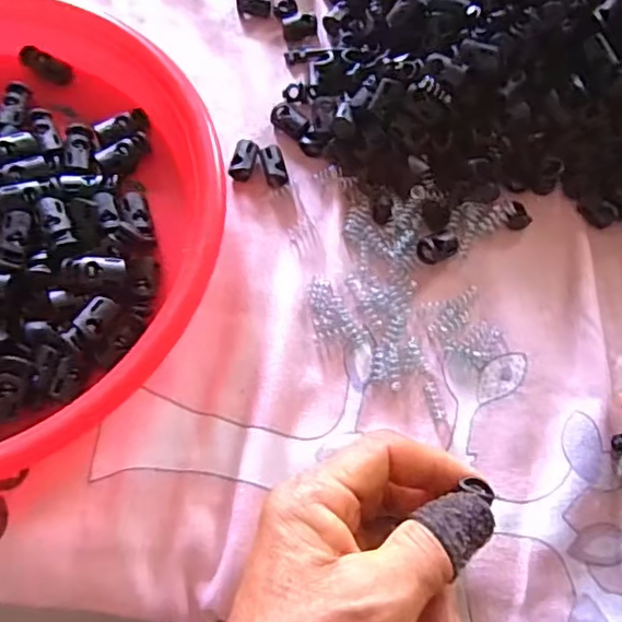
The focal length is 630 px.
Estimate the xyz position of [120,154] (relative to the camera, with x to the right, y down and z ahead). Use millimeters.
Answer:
(-95, -78, 315)

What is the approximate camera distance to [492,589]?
0.256 meters

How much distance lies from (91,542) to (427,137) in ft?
0.777

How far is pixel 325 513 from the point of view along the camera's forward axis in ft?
0.691

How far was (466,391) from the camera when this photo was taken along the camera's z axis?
286 millimetres

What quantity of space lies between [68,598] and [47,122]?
22.4 cm

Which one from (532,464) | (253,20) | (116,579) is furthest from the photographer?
(253,20)

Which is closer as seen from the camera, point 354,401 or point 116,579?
point 116,579

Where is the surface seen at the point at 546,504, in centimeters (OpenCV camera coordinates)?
(10.0, 8.3, 26.5)

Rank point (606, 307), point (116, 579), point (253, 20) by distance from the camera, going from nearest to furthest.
point (116, 579), point (606, 307), point (253, 20)

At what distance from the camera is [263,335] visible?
290 mm

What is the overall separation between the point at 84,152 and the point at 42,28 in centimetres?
8.1

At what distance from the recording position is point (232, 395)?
281mm

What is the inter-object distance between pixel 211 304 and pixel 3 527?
124 mm

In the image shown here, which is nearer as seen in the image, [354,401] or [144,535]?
[144,535]

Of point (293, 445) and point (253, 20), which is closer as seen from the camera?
point (293, 445)

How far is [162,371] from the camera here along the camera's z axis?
0.927ft

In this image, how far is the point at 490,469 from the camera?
0.898ft

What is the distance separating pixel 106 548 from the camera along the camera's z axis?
0.252 metres

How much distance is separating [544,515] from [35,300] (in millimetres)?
240

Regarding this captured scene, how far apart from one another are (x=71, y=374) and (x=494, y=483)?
0.621 feet

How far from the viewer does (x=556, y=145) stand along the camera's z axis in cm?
31.5

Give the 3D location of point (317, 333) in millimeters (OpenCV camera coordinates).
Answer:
(3, 11, 292)
